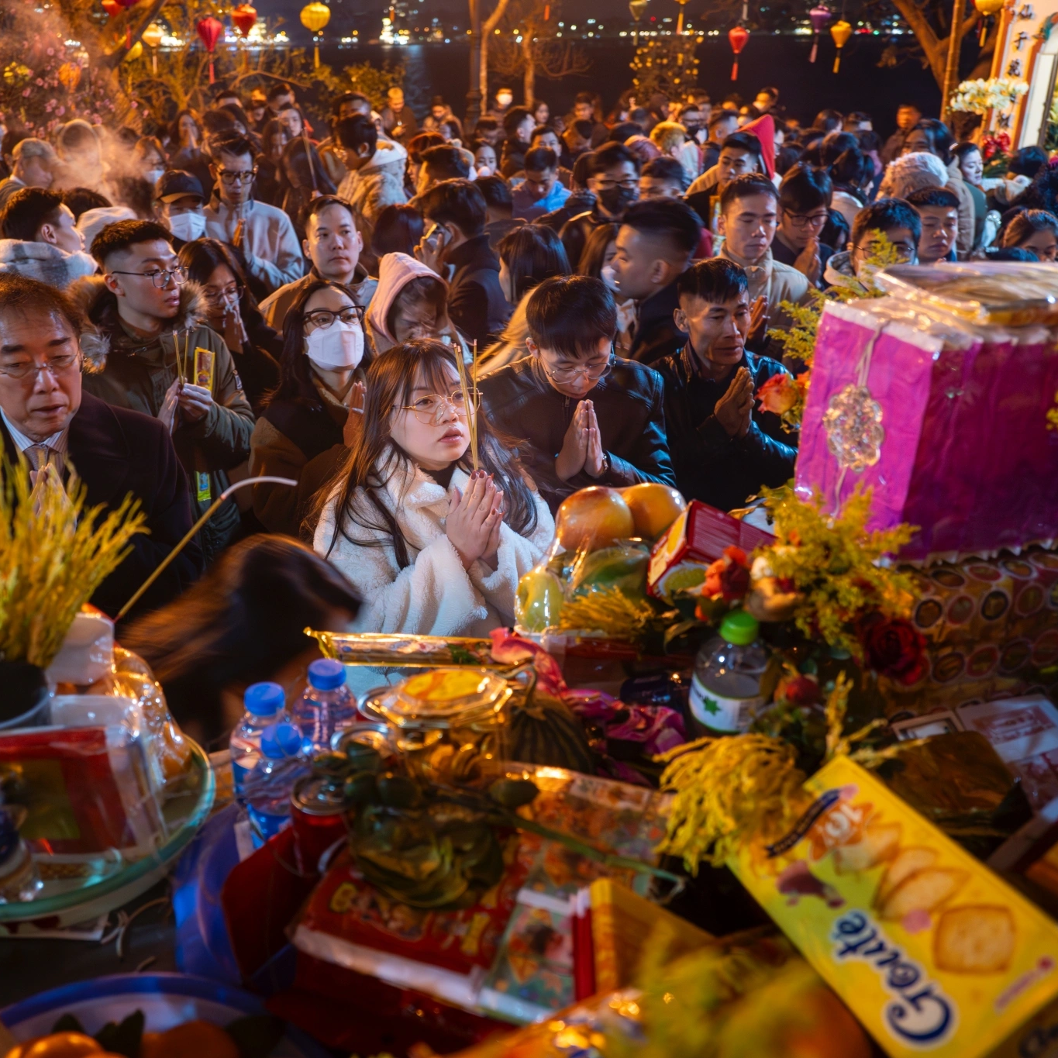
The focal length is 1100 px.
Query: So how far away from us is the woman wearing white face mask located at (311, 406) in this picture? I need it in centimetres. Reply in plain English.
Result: The woman wearing white face mask located at (311, 406) sits 260.5 centimetres from the camera.
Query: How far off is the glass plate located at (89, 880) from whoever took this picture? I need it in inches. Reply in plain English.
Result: From the viewpoint of this photo, the glass plate located at (89, 880) is 43.0 inches away.
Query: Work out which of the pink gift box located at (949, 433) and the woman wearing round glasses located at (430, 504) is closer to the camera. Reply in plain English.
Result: Comparing how far the pink gift box located at (949, 433) and the woman wearing round glasses located at (430, 504) are from the camera, the nearer is the pink gift box.
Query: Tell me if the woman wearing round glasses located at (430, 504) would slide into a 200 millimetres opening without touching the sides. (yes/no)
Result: No.
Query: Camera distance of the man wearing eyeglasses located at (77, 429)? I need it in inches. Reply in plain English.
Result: From where the picture was taken, the man wearing eyeglasses located at (77, 429) is about 79.1 inches away.
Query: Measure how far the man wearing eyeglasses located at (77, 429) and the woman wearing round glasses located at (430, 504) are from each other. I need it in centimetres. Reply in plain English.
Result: The Euclidean distance from the man wearing eyeglasses located at (77, 429) to the woman wearing round glasses located at (430, 504) measures 66.4 centimetres.
